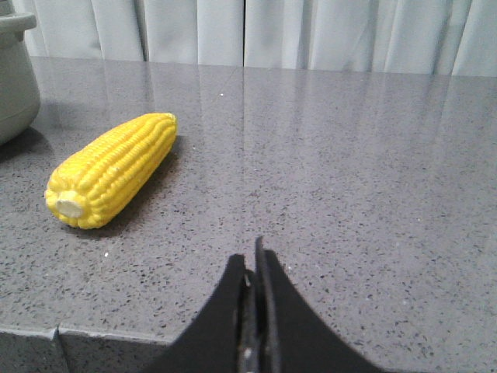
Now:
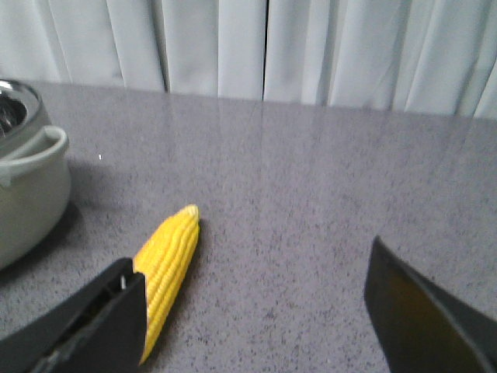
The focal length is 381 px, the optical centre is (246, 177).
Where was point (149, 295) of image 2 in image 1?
[119, 152]
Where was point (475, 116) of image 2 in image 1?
[453, 74]
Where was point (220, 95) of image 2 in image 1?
[200, 63]
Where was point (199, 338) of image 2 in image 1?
[176, 210]
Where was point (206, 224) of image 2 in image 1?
[184, 138]
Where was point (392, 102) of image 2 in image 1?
[371, 64]
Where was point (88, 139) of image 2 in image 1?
[61, 88]
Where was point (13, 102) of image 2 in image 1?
out of view
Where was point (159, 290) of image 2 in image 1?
[131, 153]
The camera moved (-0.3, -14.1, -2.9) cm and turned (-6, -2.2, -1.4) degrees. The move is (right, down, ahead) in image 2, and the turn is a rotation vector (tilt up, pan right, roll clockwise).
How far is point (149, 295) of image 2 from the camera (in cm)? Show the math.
Same point in image 1: (119, 152)
Lens distortion: small
With the camera's turn undone = (119, 152) rotated by (6, 2.2, 1.4) degrees = (135, 109)
Shift in y = 109 - 295 = -186 px
Pixels from centre = 109 - 177 = -68 px
Depth = (focal length * move down - pixels from centre * move ahead) / shift = (381 * (-14.1) - (-68) * (-2.9)) / (-186) = (-5372.1 - 197.2) / (-186) = -5569.3 / (-186) = 29.9 cm
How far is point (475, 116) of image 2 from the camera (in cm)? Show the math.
Same point in image 1: (453, 74)
Lens distortion: small
With the camera's turn undone = (453, 74) rotated by (6, 2.2, 1.4) degrees = (483, 33)
Shift in y = 33 - 116 = -83 px
Pixels from centre = 33 - 177 = -144 px
Depth = (focal length * move down - pixels from centre * move ahead) / shift = (381 * (-14.1) - (-144) * (-2.9)) / (-83) = (-5372.1 - 417.6) / (-83) = -5789.7 / (-83) = 69.8 cm
